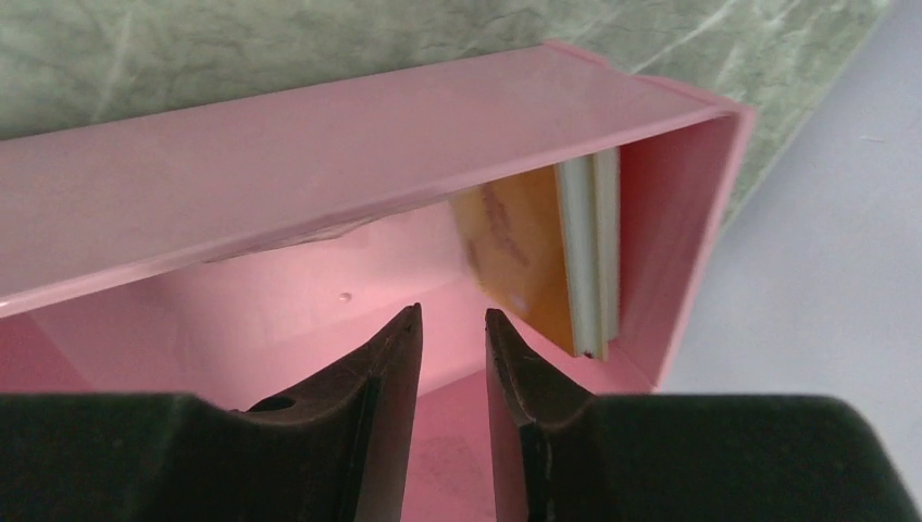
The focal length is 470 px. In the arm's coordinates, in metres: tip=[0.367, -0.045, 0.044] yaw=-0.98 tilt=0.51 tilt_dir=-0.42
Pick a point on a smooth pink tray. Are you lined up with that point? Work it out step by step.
Smooth pink tray: at (142, 196)
Where the gripper would land: (415, 262)
Gap right in the image ≈ -0.062 m
Gap up in the image ≈ 0.063 m
Image right, in the arm's axes = (cos(yaw), sin(yaw)) = (cos(-0.98), sin(-0.98)) = (0.557, -0.830)
Image up, in the arm's axes = (-sin(yaw), cos(yaw)) = (0.830, 0.557)
Move = gap right × image right + gap up × image up = -0.062 × (0.557, -0.830) + 0.063 × (0.830, 0.557) = (0.018, 0.087) m
New position = tip + move = (0.367, -0.045) + (0.018, 0.087) = (0.385, 0.042) m
Distance to move = √(0.018² + 0.087²) = 0.089 m
Lined up (within 0.02 m)? 0.089 ≥ 0.02, so no
